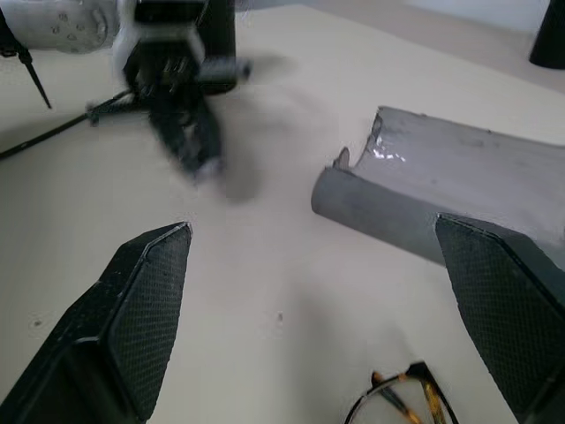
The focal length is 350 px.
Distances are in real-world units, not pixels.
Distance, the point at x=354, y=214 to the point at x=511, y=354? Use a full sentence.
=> The distance separating the point at x=354, y=214 and the point at x=511, y=354 is roughly 15.8 cm.
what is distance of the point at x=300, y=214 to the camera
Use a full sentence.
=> The estimated depth of the point at x=300, y=214 from the camera is 24.3 cm.
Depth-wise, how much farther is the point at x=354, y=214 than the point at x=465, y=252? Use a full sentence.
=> With the point at x=465, y=252 set to zero depth, the point at x=354, y=214 sits at 13.9 cm.
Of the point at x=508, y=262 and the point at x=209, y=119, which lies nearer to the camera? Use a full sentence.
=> Checking the point at x=508, y=262 against the point at x=209, y=119, the one with less depth is the point at x=508, y=262.
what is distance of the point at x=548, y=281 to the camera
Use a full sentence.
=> By my estimate, the point at x=548, y=281 is 6.3 cm from the camera.
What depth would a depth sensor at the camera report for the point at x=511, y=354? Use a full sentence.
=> From the lens, the point at x=511, y=354 is about 6.9 cm away.
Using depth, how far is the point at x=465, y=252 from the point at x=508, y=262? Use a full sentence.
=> A straight line from the point at x=465, y=252 to the point at x=508, y=262 would be 1.6 cm long.
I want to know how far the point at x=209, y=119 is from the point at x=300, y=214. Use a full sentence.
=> Between the point at x=209, y=119 and the point at x=300, y=214, the distance is 9.3 cm.
